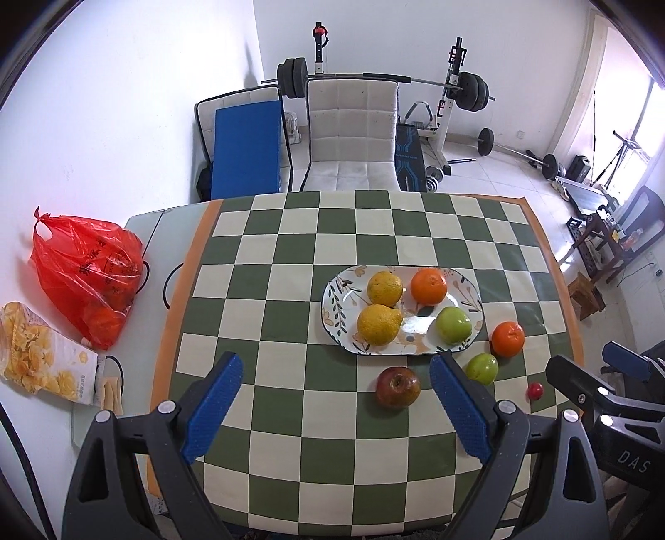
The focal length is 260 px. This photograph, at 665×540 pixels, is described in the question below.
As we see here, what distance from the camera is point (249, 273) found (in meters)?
0.458

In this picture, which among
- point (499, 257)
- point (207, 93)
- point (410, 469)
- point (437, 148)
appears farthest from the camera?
point (437, 148)

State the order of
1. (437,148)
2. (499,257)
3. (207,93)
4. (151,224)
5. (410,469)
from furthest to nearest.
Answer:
(437,148) → (207,93) → (151,224) → (499,257) → (410,469)

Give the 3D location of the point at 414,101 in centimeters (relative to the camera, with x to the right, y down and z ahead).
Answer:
(66.4, -151.1, 165.8)

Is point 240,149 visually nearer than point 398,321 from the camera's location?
No

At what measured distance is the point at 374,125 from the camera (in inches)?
37.33

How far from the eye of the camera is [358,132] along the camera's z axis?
987mm

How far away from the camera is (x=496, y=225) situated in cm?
51.1

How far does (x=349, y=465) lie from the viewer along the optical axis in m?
0.297

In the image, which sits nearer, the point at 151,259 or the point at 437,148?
the point at 151,259

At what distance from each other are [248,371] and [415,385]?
0.251 m

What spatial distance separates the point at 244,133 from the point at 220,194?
266 millimetres

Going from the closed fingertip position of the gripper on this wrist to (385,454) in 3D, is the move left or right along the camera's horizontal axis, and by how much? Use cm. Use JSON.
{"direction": "right", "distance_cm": 7.4}

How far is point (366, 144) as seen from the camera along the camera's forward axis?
1.027m

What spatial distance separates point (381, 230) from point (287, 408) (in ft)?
1.217

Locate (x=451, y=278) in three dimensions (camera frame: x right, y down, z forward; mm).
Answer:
(208, -7, 420)

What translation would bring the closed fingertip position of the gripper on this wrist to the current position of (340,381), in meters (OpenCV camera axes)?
(0.008, 0.113, 0.231)

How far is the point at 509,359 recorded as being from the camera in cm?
35.9

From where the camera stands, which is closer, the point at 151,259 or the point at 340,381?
the point at 340,381

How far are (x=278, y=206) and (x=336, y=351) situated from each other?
344mm

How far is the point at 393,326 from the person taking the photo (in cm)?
33.9

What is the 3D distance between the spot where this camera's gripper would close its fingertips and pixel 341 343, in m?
0.239

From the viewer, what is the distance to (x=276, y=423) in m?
0.330

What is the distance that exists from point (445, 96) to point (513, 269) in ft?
5.644

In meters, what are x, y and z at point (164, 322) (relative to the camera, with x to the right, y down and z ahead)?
(-0.332, 0.078, 0.414)

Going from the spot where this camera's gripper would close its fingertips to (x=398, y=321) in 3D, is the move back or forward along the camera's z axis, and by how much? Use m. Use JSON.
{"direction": "forward", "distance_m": 0.213}

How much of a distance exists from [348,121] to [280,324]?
0.947 metres
